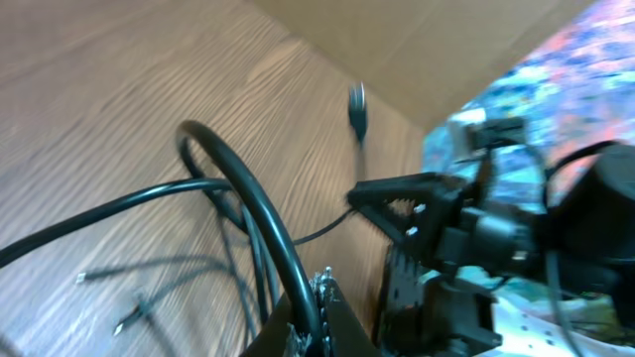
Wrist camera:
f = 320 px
> Who's closer to the camera, point (545, 149) or point (282, 189)?
point (282, 189)
> Check which of point (160, 140) and point (474, 314) is farther from the camera.
point (160, 140)
> Which of the two, point (554, 256) or point (579, 130), is further from the camera?
point (579, 130)
> How far is point (601, 181) from me, looking through this camera?
19.8 centimetres
